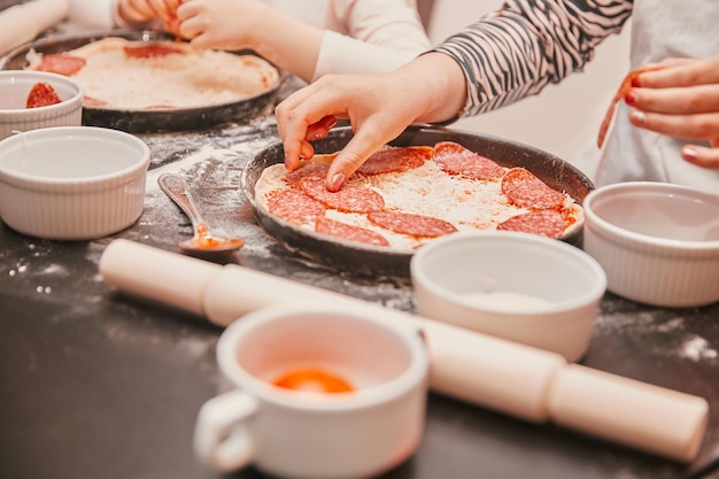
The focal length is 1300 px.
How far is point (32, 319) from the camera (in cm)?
78.8
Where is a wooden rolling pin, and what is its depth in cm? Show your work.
Location: (449, 354)
Edge pixels: (105, 253), (702, 432)
Apparent size = √((702 - 105)² + (432 - 253)²) = 623 px
Actual size ≈ 34.3 cm
Distance from the camera = focal length × actual size / apparent size = 1300 × 34.3 / 623 = 71.6 cm
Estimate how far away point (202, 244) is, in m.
0.86
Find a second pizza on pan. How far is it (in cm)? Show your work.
Location: (416, 196)
Edge pixels: (255, 194), (581, 208)
Apparent size = √((581 - 255)² + (208 - 194)²) = 326 px
Actual size ≈ 24.1 cm
Distance from the camera = focal length × actual size / apparent size = 1300 × 24.1 / 326 = 96.1 cm
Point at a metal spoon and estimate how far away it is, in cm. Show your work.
Location: (195, 218)
Edge pixels: (163, 174), (218, 252)
Apparent size = √((218 - 163)² + (252 - 174)²) = 95 px
Actual size ≈ 6.6 cm
Distance from the camera = focal length × actual size / apparent size = 1300 × 6.6 / 95 = 90.3 cm
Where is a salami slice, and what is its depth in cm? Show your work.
Location: (411, 224)
Edge pixels: (368, 217), (456, 230)
Apparent size = √((456 - 368)² + (230 - 217)²) = 89 px
Actual size ≈ 6.3 cm
Distance from the camera = focal length × actual size / apparent size = 1300 × 6.3 / 89 = 92.0 cm
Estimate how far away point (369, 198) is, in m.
0.95
